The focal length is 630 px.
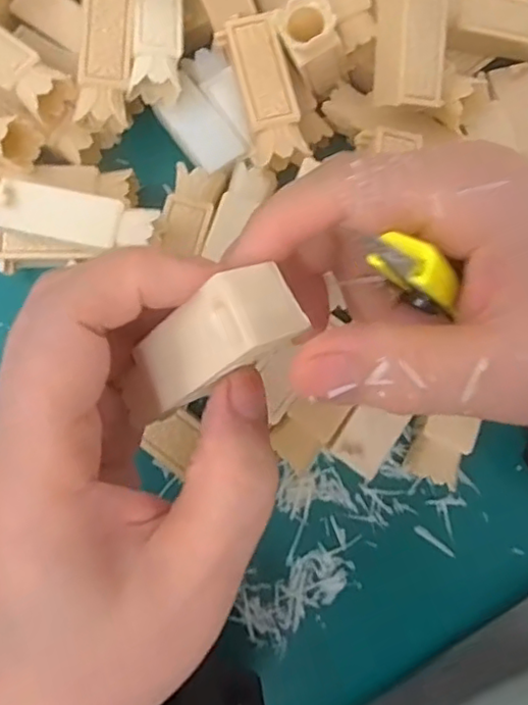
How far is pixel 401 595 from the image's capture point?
0.267m

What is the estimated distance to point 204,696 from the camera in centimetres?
22.0

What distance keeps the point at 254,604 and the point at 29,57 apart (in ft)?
0.753

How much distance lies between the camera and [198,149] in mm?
249

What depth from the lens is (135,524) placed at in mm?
151

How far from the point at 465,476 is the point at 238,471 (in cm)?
14.9

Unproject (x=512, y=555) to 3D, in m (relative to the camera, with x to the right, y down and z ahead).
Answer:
(0.098, 0.077, 0.267)

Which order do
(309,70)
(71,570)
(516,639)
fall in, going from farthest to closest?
1. (516,639)
2. (309,70)
3. (71,570)

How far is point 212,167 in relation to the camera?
24.9cm

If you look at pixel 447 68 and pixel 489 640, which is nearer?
pixel 447 68

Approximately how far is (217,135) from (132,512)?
0.523 feet

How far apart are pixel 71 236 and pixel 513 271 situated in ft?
0.515

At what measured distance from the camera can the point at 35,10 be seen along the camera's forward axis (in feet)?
0.823

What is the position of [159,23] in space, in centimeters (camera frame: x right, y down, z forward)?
(-4.3, -13.3, 23.4)

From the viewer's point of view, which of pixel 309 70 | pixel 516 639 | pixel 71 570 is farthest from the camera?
pixel 516 639

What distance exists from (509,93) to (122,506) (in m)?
0.229

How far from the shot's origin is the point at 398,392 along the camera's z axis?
0.148m

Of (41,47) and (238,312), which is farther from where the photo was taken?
(41,47)

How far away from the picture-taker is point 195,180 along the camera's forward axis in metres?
0.253

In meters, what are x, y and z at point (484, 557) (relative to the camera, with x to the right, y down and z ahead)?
(0.087, 0.078, 0.267)

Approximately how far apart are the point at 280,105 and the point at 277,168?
2.7 centimetres

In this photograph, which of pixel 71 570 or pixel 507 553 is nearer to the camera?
pixel 71 570

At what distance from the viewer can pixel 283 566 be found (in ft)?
0.865
